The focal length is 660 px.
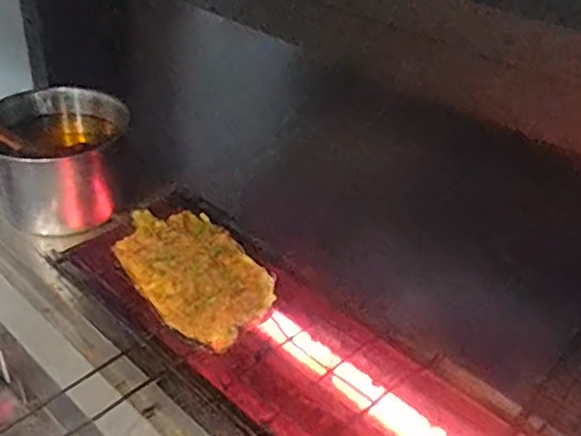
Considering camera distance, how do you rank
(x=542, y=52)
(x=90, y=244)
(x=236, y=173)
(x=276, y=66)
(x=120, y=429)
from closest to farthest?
(x=120, y=429), (x=90, y=244), (x=542, y=52), (x=276, y=66), (x=236, y=173)

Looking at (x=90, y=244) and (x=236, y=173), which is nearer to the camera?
(x=90, y=244)

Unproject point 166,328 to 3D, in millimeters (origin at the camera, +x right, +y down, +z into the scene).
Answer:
(-131, 116, 690)

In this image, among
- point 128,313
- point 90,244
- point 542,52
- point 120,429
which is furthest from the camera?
point 542,52

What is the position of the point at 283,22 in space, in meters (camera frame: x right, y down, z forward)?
(-0.012, -0.334, 1.132)

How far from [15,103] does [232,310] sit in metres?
0.426

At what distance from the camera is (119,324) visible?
0.713m

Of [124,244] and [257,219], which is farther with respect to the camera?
[257,219]

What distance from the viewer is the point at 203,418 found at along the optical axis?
630mm

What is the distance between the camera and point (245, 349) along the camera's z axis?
0.697 metres

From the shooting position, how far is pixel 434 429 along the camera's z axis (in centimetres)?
73.4

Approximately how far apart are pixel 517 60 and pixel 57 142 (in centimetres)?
80.7

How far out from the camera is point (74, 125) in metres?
0.892

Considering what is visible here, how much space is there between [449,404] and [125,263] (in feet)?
1.296

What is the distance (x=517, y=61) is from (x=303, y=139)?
16.34 inches

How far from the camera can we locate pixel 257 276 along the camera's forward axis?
29.02 inches

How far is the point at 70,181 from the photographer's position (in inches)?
31.78

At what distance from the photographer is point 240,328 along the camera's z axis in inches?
27.03

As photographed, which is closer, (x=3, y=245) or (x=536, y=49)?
(x=3, y=245)

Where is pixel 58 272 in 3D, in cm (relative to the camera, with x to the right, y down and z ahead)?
(-27.9, 6.5, 78.2)

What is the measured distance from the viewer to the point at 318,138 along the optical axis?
4.318 ft

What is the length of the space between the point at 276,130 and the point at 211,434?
789 mm

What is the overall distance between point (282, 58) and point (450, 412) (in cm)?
71.3
